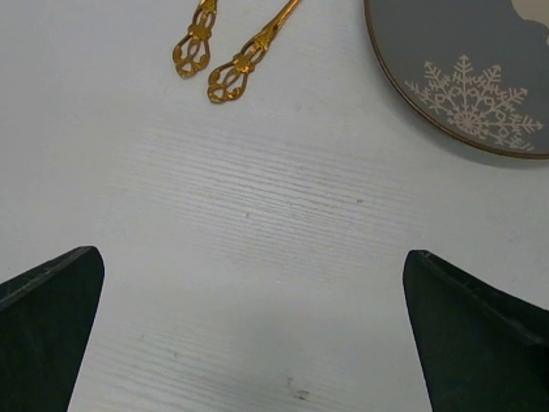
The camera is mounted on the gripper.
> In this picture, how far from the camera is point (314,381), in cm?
Close to 32.4 centimetres.
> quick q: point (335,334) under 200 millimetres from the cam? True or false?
false
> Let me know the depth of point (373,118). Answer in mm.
344 millimetres.
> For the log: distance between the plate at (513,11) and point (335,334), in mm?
About 250 millimetres.
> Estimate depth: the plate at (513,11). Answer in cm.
It's 34.8 centimetres away.
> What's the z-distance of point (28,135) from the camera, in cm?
Looks like 34.3 centimetres.
